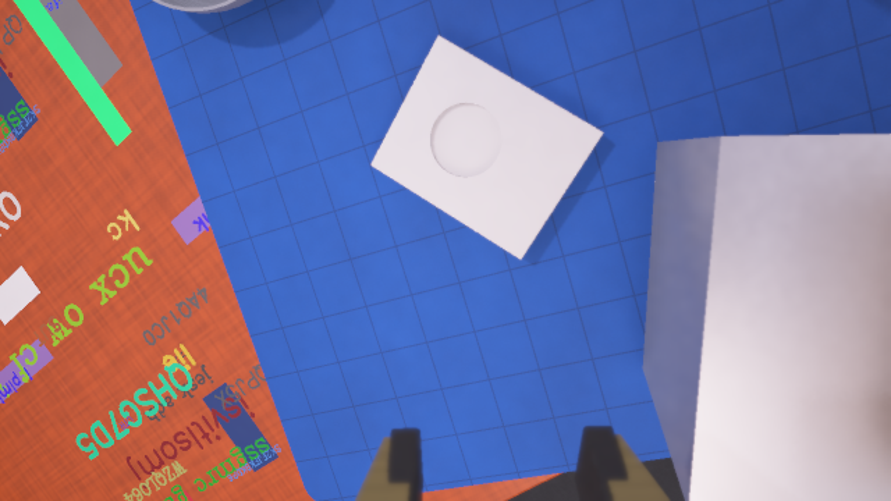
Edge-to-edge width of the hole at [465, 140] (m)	0.037 meters
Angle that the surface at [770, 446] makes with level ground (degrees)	0 degrees
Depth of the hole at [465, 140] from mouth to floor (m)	0.003 meters
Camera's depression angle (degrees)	73 degrees
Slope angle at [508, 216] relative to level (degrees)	0 degrees
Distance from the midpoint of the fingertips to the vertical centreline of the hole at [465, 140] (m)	0.077 meters
